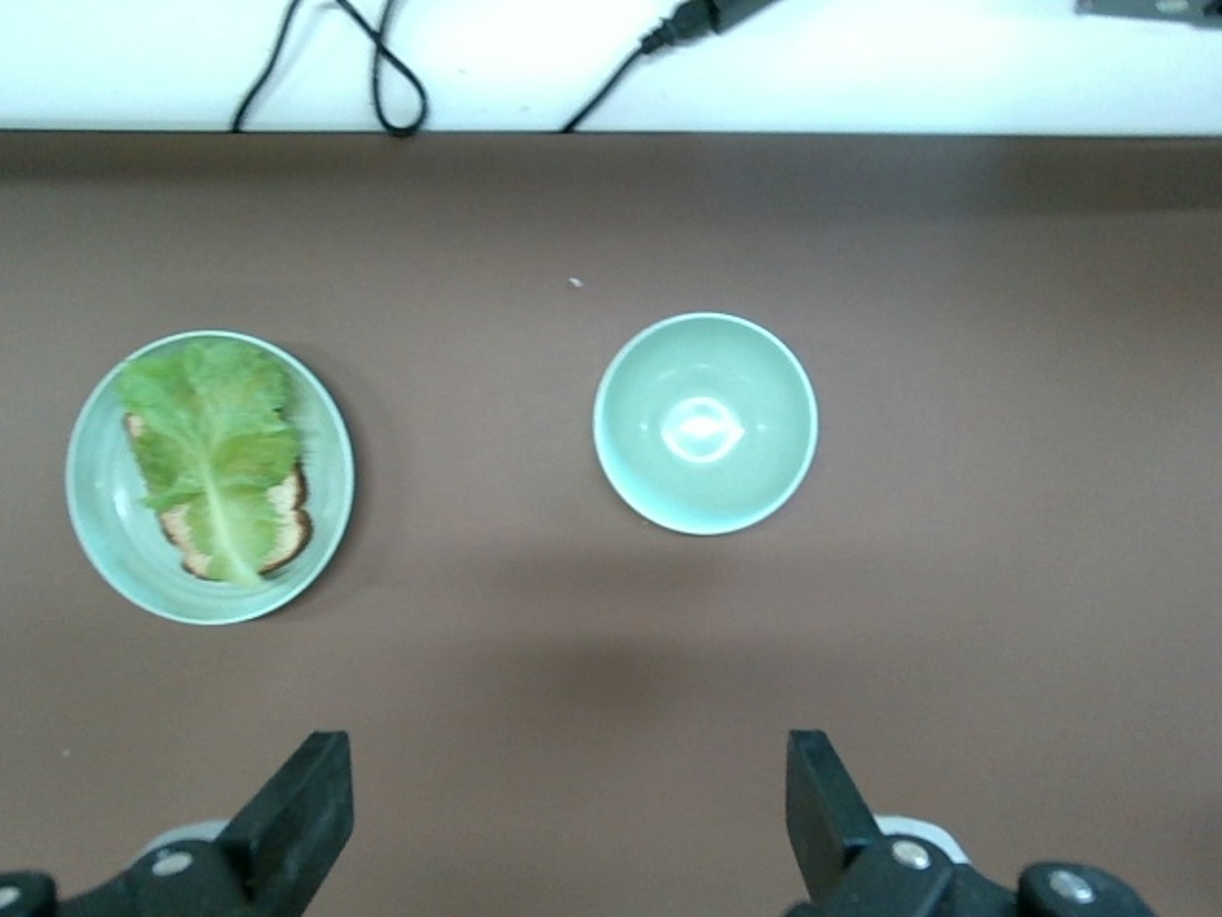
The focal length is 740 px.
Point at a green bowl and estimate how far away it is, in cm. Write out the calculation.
Pixel: (707, 415)
Endpoints: (594, 424), (816, 424)
Size in pixels = 816 - 594 = 222 px
Real size ≈ 13.5 cm
Distance = focal length × real size / size in pixels = 740 × 13.5 / 222 = 45.0 cm
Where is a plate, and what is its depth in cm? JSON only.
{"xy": [121, 535], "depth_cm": 50.8}
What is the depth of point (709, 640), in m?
0.503
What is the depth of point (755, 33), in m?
0.502
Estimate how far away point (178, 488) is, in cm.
48.5
